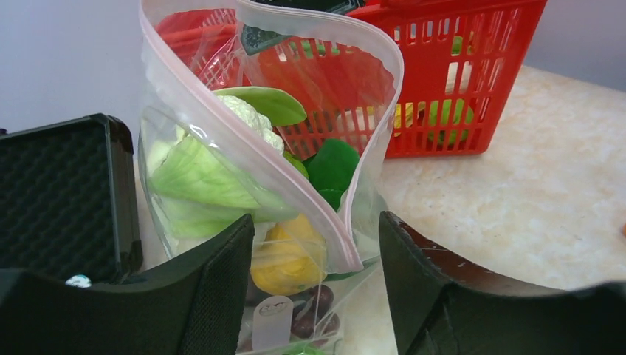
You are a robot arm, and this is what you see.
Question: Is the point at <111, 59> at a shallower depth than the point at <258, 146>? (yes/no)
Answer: No

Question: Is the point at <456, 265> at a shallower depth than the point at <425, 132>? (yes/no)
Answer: Yes

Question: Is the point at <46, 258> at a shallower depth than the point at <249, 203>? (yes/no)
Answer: No

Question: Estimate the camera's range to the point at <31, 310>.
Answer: About 3.5 centimeters

